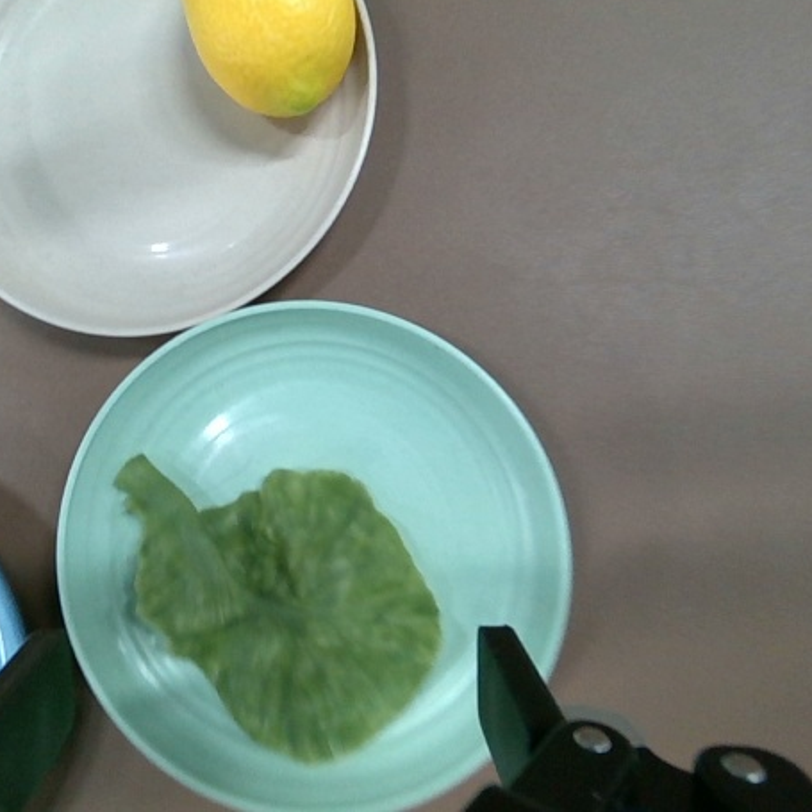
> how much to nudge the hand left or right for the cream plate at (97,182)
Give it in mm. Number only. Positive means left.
+85
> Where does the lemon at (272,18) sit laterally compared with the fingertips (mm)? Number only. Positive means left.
+5
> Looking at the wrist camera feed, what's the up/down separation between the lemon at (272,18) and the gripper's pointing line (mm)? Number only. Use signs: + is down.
-176
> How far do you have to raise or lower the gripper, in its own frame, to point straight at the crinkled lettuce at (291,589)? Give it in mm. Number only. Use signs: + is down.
+31
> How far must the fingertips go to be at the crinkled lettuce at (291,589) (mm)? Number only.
106
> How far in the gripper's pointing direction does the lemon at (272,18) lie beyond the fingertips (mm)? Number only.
91
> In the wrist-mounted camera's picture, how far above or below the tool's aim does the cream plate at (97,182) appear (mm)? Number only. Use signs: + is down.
-131
